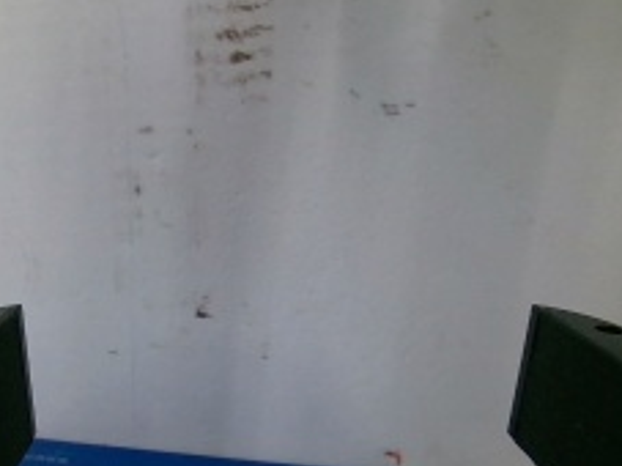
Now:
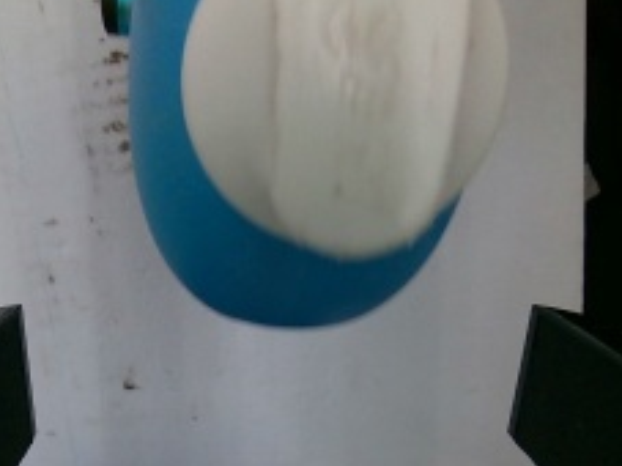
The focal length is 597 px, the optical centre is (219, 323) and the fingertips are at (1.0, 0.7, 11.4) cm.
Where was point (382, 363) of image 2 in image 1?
[473, 325]
